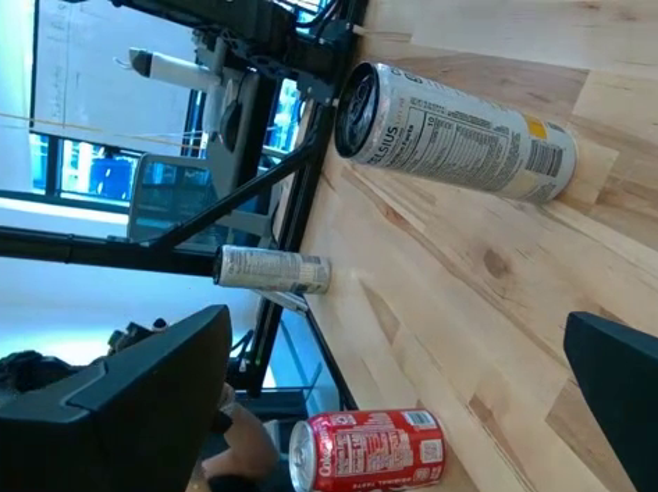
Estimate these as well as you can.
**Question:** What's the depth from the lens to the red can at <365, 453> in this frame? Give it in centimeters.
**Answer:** 34.8 centimeters

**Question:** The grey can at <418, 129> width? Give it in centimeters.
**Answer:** 5.3 centimeters

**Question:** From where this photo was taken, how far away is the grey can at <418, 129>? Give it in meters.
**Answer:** 0.249 meters

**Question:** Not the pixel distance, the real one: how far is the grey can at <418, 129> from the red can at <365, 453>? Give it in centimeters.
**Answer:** 24.7 centimeters

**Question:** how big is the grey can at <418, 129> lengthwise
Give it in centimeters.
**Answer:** 16.3 centimeters

